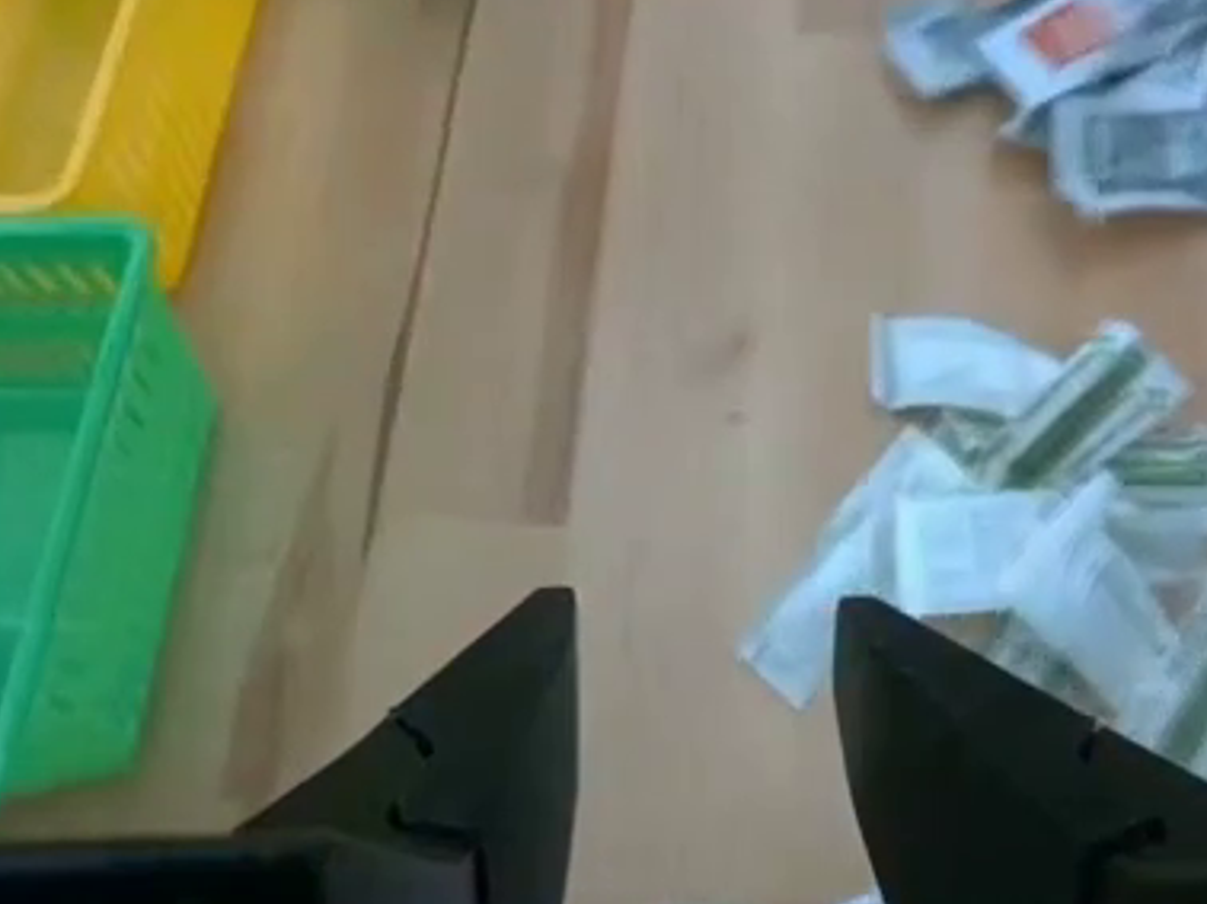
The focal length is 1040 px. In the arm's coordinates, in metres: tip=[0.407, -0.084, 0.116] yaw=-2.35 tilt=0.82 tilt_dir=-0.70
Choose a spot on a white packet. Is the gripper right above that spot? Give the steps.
White packet: at (949, 362)
Where the gripper would land: (726, 792)
Gap right in the picture ≈ 0.053 m
Gap up in the picture ≈ 0.086 m
Picture right, in the arm's axes = (cos(yaw), sin(yaw)) = (cos(-2.35), sin(-2.35)) = (-0.703, -0.711)
Picture up, in the arm's axes = (-sin(yaw), cos(yaw)) = (0.711, -0.703)
Move = gap right × picture right + gap up × picture up = 0.053 × (-0.703, -0.711) + 0.086 × (0.711, -0.703) = (0.024, -0.098) m
New position = tip + move = (0.407, -0.084) + (0.024, -0.098) = (0.431, -0.182) m
Length of the move = √(0.024² + (-0.098)²) = 0.101 m
Lined up (within 0.02 m)? 0.101 ≥ 0.02, so no
